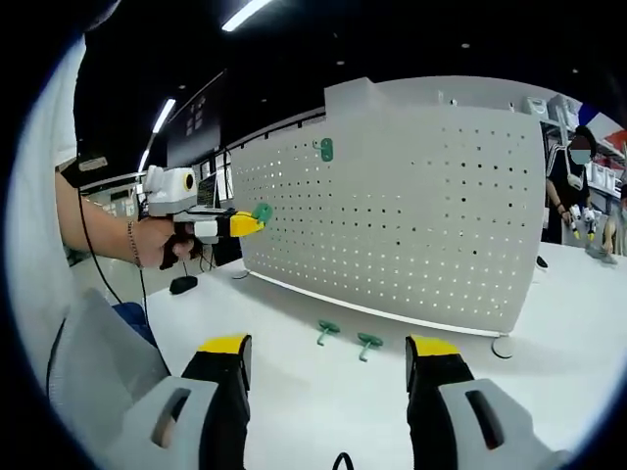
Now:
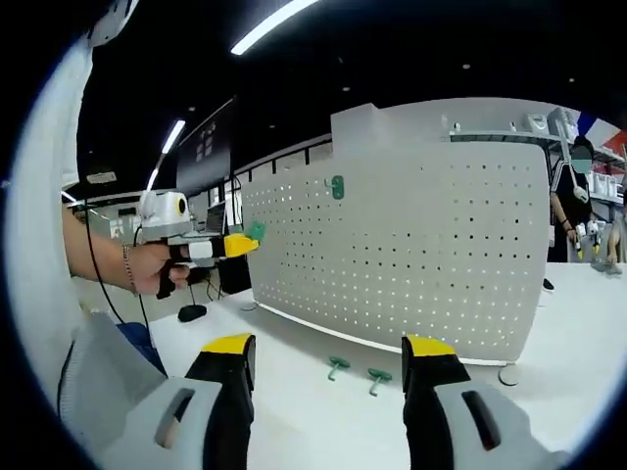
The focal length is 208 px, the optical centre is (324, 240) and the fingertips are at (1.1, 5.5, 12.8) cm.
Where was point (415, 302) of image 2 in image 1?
[406, 265]
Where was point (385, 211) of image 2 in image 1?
[375, 173]
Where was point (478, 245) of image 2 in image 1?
[471, 209]
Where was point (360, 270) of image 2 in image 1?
[349, 233]
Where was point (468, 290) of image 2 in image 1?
[461, 254]
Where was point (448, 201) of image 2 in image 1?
[439, 163]
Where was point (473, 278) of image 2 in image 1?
[466, 242]
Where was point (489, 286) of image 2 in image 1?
[482, 251]
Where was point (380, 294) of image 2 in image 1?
[370, 256]
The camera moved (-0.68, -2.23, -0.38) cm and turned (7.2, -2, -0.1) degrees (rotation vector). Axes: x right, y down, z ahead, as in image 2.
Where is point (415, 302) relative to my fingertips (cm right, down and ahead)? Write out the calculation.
Same point in image 1: (406, 265)
Lens distortion: small
Without the rotation = (406, 265) rotated by (-7.2, 2, 0.1) degrees = (417, 293)
Shift in y = 293 - 302 = -9 px, too small to triangulate
Estimated depth: about 32.3 cm
Right of the camera: about 15.7 cm
Down from the camera: about 10.6 cm
From the fingertips = (right, down, depth) - fingertips = (15.7, 10.6, 32.3) - (1.1, 5.5, 12.8) = (14.6, 5.1, 19.5) cm
If I closed now, would that point be between the fingertips? no
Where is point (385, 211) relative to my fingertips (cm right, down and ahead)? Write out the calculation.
Same point in image 1: (375, 173)
Lens distortion: too large to triangulate
Estimated depth: about 33.4 cm
Right of the camera: about 10.1 cm
Down from the camera: about -4.8 cm
From the fingertips = (right, down, depth) - fingertips = (10.1, -4.8, 33.4) - (1.1, 5.5, 12.8) = (9.0, -10.3, 20.6) cm
If I closed now, would that point be between the fingertips? no
